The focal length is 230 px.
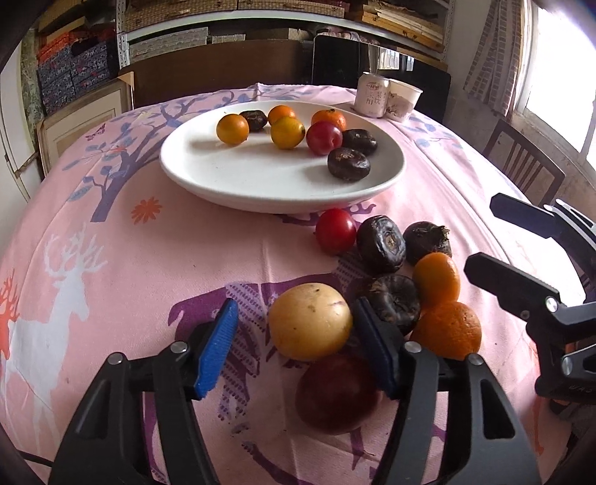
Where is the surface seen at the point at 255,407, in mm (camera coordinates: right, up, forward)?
(-20, -83, 95)

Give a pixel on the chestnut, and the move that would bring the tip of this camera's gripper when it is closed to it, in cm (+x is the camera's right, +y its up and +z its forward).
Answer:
(348,164), offset (4.9, 10.8, 6.4)

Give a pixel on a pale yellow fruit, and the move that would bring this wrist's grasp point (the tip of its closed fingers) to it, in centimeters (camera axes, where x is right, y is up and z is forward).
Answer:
(310, 322), offset (0.7, 0.0, -3.0)

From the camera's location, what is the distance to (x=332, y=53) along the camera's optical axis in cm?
78.3

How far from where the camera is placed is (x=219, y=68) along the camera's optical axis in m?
0.78

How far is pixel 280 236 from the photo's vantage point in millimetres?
168

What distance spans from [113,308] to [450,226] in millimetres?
302

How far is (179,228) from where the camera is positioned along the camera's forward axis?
16.5cm

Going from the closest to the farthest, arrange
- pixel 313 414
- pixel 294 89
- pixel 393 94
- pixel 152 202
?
pixel 313 414
pixel 152 202
pixel 393 94
pixel 294 89

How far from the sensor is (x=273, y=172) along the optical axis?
20.9cm

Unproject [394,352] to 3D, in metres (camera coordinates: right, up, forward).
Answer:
(0.037, -0.039, 0.072)

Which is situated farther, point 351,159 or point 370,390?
point 351,159

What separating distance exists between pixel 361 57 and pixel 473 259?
2.76m

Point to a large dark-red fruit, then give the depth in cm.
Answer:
[335, 396], 7.6 cm

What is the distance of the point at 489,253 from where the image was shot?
173mm

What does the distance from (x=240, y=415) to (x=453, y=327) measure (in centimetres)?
11.5

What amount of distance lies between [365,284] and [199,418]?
0.12m

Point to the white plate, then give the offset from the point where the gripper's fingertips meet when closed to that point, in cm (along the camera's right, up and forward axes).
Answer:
(261,187), offset (-2.9, 8.6, 6.3)

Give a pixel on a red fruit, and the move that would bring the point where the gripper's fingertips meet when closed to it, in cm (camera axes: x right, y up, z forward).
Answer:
[335,230], offset (2.7, 4.5, 1.8)

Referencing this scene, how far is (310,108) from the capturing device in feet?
0.98

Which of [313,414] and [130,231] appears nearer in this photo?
[313,414]

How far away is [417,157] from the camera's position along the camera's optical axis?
283mm

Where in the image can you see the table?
(112,261)
